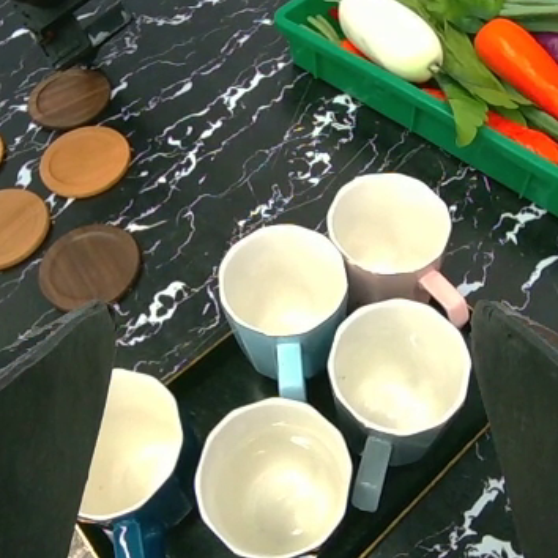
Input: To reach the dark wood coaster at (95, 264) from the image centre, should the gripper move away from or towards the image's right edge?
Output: away from
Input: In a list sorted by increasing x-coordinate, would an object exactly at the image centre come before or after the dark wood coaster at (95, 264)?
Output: after
